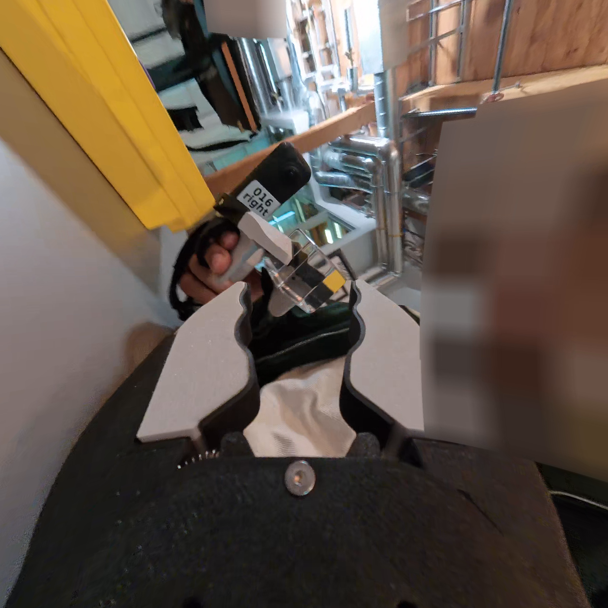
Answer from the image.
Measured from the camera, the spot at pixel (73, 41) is 24 centimetres away.
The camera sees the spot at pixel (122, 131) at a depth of 28 centimetres.
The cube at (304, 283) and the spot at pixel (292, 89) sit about 573 centimetres from each other.
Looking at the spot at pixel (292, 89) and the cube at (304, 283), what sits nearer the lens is the cube at (304, 283).
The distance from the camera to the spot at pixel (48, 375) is 12 centimetres.
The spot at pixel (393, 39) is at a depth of 210 centimetres.
